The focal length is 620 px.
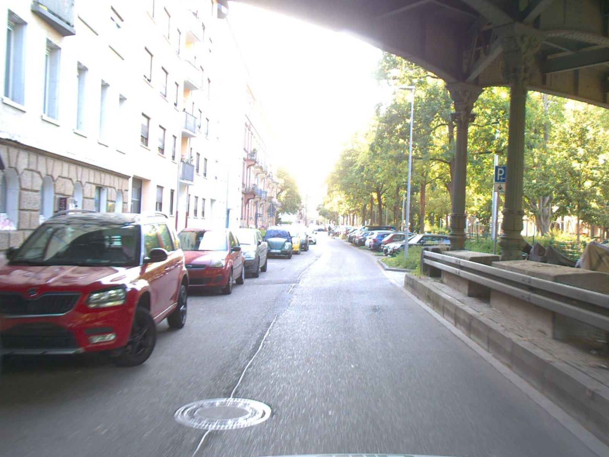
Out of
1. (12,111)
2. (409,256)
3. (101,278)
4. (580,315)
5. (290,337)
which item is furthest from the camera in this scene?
(409,256)

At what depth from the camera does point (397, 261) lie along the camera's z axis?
25.6 meters

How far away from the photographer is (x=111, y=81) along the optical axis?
72.1 ft

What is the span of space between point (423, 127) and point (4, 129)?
16916 millimetres

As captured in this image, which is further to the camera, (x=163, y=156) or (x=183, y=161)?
(x=183, y=161)

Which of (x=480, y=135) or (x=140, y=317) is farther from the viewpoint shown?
(x=480, y=135)

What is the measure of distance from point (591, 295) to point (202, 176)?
1502 inches

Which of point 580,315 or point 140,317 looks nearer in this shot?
point 580,315

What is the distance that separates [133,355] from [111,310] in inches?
24.8

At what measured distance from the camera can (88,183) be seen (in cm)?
1995

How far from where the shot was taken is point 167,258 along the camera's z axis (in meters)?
7.64

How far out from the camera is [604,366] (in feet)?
18.0

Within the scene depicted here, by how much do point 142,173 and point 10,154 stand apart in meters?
12.1

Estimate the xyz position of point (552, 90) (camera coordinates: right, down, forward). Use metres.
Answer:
(6.67, -3.54, 16.29)

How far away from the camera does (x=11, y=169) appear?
14545mm

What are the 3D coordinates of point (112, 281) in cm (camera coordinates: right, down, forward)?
(-202, 53, 659)

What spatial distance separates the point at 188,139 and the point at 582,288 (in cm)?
3193

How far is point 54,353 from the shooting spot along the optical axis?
6.02 metres

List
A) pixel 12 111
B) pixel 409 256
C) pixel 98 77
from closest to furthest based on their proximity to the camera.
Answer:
pixel 12 111 → pixel 98 77 → pixel 409 256

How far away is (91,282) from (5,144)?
365 inches

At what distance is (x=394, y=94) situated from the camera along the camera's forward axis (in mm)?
30972

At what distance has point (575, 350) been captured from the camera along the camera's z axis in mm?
6273

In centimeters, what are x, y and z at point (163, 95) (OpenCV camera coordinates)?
(-691, -623, 3062)
